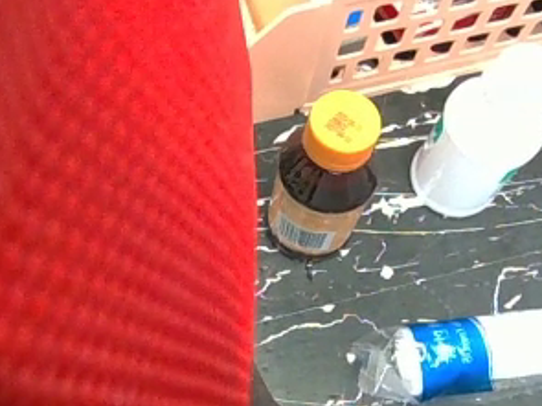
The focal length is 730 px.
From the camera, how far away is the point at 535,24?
0.41m

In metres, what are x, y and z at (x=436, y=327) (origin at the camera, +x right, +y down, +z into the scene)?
(0.075, 0.057, 0.330)

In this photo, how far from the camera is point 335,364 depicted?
34.5cm

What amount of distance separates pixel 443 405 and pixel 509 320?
0.166 feet

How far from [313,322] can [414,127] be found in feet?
0.42

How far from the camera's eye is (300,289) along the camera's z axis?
0.36m

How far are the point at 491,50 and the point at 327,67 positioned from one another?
10.2 centimetres

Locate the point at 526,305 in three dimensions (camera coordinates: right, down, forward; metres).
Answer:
(0.128, 0.052, 0.368)

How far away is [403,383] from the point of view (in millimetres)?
328

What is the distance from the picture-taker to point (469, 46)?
16.16 inches

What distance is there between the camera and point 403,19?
1.183 ft

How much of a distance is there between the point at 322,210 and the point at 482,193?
9.3cm

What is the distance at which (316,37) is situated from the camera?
34.6cm

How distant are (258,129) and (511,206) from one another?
0.14 m

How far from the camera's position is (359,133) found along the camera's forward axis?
0.29m

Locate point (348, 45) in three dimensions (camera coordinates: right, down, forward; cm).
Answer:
(3.8, -7.9, 37.5)

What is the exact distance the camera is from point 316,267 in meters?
0.37

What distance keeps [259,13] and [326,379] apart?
0.20 meters
